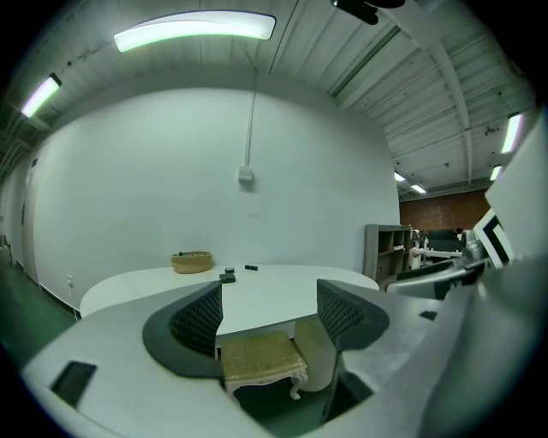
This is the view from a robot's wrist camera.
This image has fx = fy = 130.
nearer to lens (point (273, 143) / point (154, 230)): point (154, 230)
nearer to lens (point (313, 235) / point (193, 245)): point (193, 245)
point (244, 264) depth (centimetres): 77.8
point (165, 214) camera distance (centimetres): 66.4
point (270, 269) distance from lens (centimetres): 73.0
